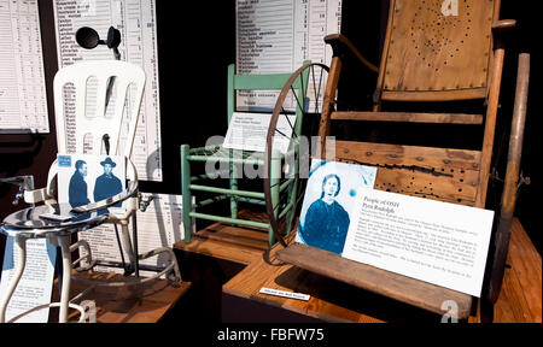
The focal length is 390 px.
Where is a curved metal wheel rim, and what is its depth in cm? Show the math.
Position in the image: (268, 147)
Endpoints: (275, 239), (299, 68)
Apparent span = √((299 - 275)² + (239 - 68)²) = 173 px
Physical span ≈ 49.7 cm
Depth = focal length · physical span / apparent span = 390 · 49.7 / 173 = 112.0 cm
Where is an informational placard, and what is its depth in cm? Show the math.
Position in the image: (421, 239)
Endpoints: (351, 222), (485, 254)
Apparent span = √((485 - 351)² + (254 - 222)²) = 138 px
Physical span ≈ 33.5 cm
Depth = focal length · physical span / apparent span = 390 · 33.5 / 138 = 94.7 cm
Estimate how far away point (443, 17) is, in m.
1.276
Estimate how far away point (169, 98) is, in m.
1.644
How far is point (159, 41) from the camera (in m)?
1.604
